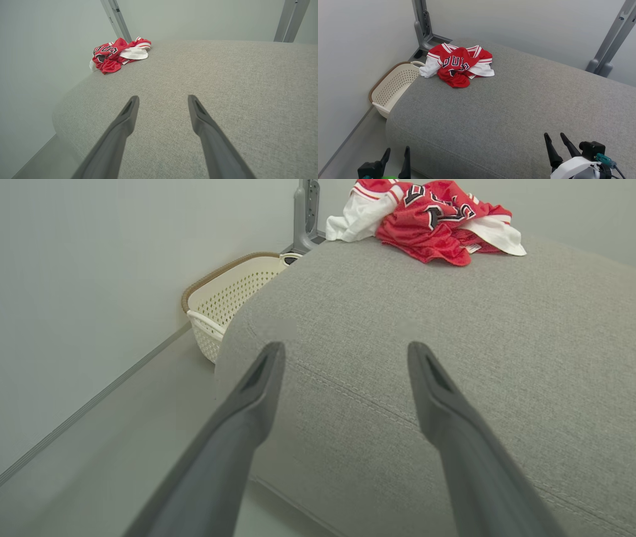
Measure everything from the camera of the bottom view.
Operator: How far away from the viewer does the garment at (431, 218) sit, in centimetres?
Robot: Roughly 34.8 cm from the viewpoint.
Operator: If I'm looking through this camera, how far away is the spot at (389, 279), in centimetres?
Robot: About 34.1 cm.
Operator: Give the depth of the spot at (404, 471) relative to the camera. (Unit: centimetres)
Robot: The spot at (404, 471) sits about 26.1 cm away.
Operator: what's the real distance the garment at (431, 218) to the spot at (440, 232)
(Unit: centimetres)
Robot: Around 2.3 cm.
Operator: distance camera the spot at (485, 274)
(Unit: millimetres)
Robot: It's about 357 mm away.
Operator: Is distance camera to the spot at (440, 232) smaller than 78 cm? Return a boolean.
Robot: True
